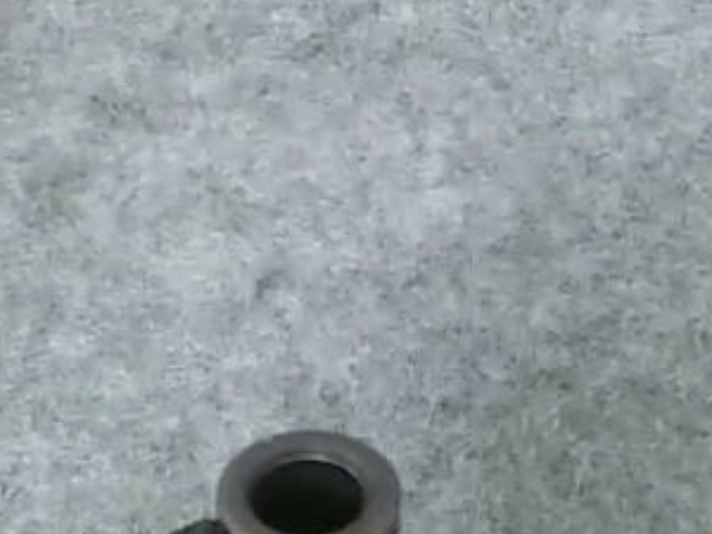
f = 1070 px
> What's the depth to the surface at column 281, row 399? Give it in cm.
24.6 centimetres
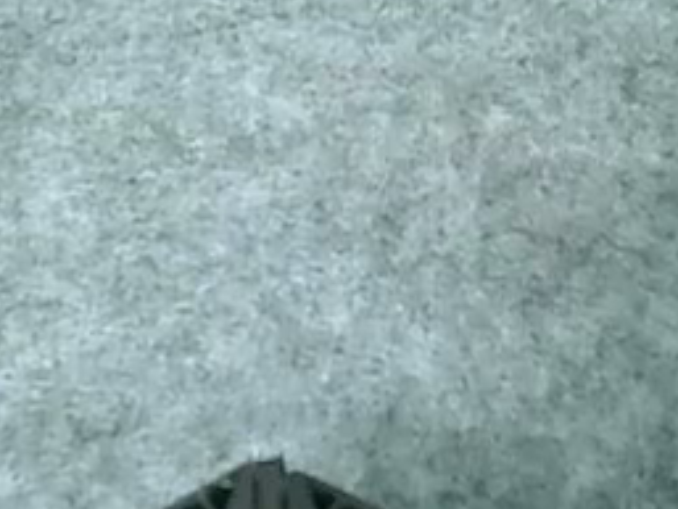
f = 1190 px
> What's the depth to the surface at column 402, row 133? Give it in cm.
18.7 centimetres
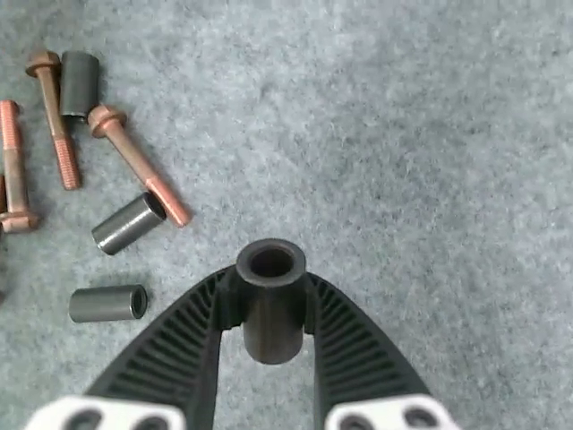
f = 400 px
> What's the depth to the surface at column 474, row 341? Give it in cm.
20.3 centimetres
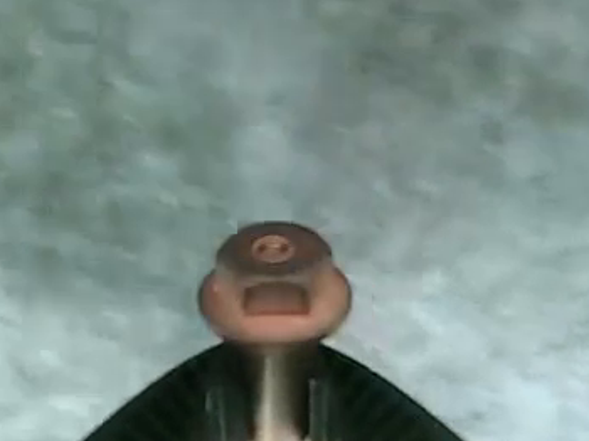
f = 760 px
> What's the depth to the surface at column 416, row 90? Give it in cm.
12.7 centimetres
